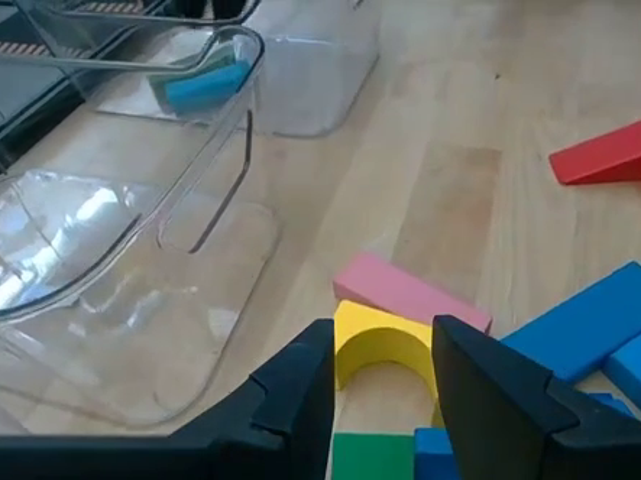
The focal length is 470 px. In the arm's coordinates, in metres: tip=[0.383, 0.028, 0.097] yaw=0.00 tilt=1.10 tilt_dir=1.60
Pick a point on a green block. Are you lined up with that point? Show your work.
Green block: pixel (369, 470)
Where the gripper would land if lowered straight down: (381, 463)
Gap right in the image ≈ -0.005 m
Gap up in the image ≈ -0.002 m
Image right, in the arm's axes = (cos(yaw), sin(yaw)) = (cos(0.00), sin(0.00)) = (1.000, 0.000)
Image up, in the arm's axes = (-sin(yaw), cos(yaw)) = (0.000, 1.000)
Move = gap right * image right + gap up * image up = -0.005 * (1.000, 0.000) + (-0.002) * (0.000, 1.000) = (-0.005, -0.002) m
New position = tip + move = (0.383, 0.028) + (-0.005, -0.002) = (0.378, 0.026) m
Distance to move = sqrt((-0.005)^2 + (-0.002)^2) = 0.005 m
Lined up (within 0.02 m)? 0.005 < 0.02, so yes
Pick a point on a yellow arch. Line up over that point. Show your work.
Yellow arch: pixel (381, 347)
Where the gripper would land if lowered straight down: (381, 463)
Gap right in the image ≈ 0.003 m
Gap up in the image ≈ 0.052 m
Image right, in the arm's axes = (cos(yaw), sin(yaw)) = (cos(0.00), sin(0.00)) = (1.000, 0.000)
Image up, in the arm's axes = (-sin(yaw), cos(yaw)) = (0.000, 1.000)
Move = gap right * image right + gap up * image up = 0.003 * (1.000, 0.000) + 0.052 * (0.000, 1.000) = (0.003, 0.052) m
New position = tip + move = (0.383, 0.028) + (0.003, 0.052) = (0.386, 0.080) m
Distance to move = sqrt(0.003^2 + 0.052^2) = 0.052 m
Lined up before the move (within 0.02 m)? 0.052 >= 0.02, so no
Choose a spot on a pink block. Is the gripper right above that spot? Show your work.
Pink block: pixel (410, 294)
Where the gripper would land if lowered straight down: (381, 463)
Gap right in the image ≈ 0.018 m
Gap up in the image ≈ 0.078 m
Image right, in the arm's axes = (cos(yaw), sin(yaw)) = (cos(0.00), sin(0.00)) = (1.000, 0.000)
Image up, in the arm's axes = (-sin(yaw), cos(yaw)) = (0.000, 1.000)
Move = gap right * image right + gap up * image up = 0.018 * (1.000, 0.000) + 0.078 * (0.000, 1.000) = (0.018, 0.078) m
New position = tip + move = (0.383, 0.028) + (0.018, 0.078) = (0.401, 0.106) m
Distance to move = sqrt(0.018^2 + 0.078^2) = 0.080 m
Lined up (within 0.02 m)? 0.080 >= 0.02, so no
